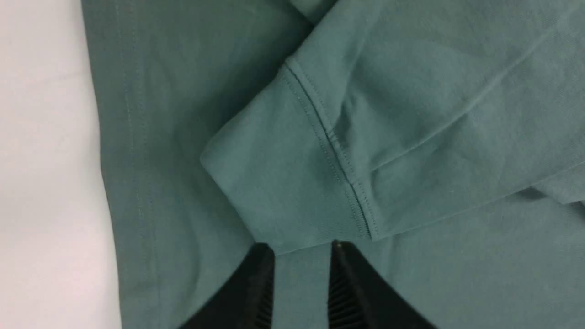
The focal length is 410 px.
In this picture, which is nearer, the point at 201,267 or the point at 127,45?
the point at 127,45

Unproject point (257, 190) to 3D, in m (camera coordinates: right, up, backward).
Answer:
(-0.018, -0.010, -0.195)

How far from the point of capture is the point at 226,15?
0.589ft

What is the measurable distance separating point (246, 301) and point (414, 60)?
0.13m

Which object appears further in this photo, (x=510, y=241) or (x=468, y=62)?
(x=510, y=241)

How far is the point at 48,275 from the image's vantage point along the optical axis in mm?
235

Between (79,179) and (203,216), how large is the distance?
0.215 ft

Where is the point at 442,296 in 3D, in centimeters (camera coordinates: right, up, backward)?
(8.2, -7.0, -23.0)

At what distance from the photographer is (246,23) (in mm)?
180

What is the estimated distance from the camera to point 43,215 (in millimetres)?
221

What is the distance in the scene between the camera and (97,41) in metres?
0.19

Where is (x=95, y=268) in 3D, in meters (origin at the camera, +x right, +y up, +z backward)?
(-0.111, -0.055, -0.233)

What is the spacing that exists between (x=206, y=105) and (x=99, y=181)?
7.2cm

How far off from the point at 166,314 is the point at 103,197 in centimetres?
7.9

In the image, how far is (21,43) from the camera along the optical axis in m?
0.19

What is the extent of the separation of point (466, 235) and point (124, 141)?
0.18 m

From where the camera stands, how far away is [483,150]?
0.19m

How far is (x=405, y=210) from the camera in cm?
19.8

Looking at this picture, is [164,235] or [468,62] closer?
[468,62]

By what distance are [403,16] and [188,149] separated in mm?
116

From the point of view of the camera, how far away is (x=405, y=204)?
197 millimetres
